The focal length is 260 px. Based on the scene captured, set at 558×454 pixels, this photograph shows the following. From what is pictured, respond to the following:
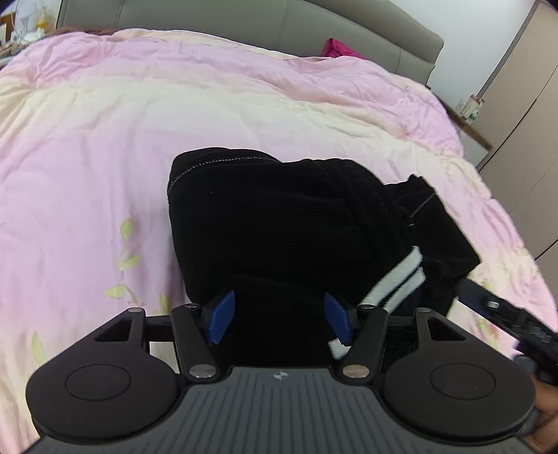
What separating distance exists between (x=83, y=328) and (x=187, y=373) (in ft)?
0.593

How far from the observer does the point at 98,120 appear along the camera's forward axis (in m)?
0.301

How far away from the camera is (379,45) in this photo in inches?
38.32

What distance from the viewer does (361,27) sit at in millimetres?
902

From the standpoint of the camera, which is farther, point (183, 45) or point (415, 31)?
point (415, 31)

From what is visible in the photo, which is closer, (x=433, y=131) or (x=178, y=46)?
(x=178, y=46)

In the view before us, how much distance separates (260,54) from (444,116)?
0.893m

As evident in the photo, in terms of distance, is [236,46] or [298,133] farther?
[236,46]

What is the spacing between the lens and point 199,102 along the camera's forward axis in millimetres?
414

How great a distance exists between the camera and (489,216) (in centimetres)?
68.1

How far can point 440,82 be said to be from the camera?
1.256 meters

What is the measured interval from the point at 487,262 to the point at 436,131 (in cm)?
64.5

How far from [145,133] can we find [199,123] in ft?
0.301

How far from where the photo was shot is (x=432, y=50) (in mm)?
1032

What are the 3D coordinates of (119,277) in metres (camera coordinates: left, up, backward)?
(0.147, -0.040, -0.205)

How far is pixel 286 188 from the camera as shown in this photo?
175 millimetres

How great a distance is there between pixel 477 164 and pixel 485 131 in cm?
27.1

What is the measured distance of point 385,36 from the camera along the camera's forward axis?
951 mm

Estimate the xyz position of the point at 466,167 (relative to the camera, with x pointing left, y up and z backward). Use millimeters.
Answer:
(-739, 262, -825)

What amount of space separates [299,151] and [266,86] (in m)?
0.231

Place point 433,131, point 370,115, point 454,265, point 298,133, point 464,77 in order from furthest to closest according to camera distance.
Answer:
point 464,77 > point 433,131 > point 370,115 > point 298,133 > point 454,265

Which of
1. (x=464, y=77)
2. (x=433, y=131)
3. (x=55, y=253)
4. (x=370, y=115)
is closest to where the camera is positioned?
(x=55, y=253)

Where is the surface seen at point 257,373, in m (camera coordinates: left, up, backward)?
(0.006, -0.036, -0.060)
